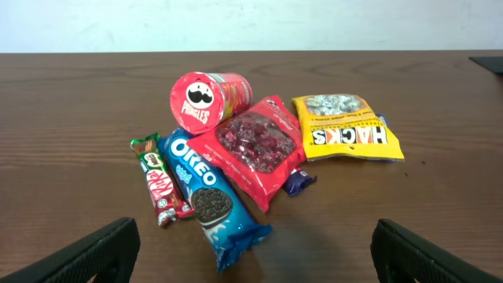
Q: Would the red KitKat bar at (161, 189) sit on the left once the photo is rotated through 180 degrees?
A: no
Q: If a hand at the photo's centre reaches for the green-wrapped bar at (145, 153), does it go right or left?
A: left
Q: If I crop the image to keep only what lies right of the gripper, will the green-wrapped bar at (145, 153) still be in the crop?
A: no
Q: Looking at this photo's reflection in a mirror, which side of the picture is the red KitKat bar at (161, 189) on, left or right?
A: right
